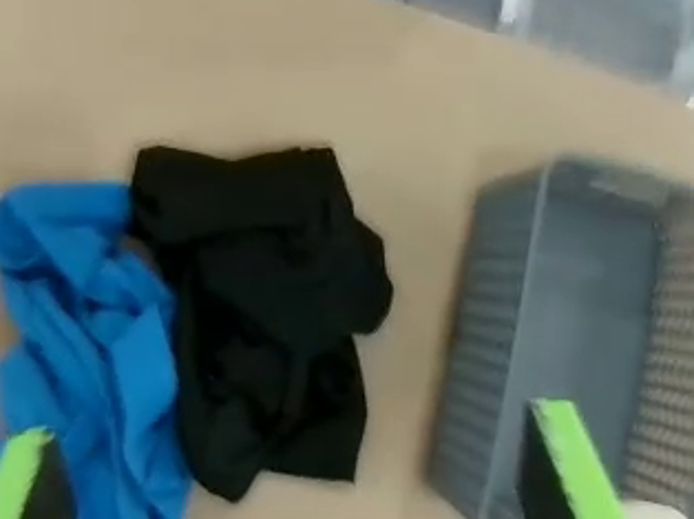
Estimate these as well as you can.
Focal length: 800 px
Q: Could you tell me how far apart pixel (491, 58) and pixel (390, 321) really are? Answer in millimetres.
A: It's about 250 millimetres.
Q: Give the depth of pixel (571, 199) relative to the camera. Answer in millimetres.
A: I'd say 715 millimetres.
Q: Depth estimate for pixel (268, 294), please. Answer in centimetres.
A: About 52.5 centimetres.
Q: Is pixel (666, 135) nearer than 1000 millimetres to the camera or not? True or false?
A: true
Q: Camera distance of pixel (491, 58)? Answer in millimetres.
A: Its depth is about 695 millimetres.
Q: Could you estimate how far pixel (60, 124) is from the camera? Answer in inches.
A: 23.2 inches or so.
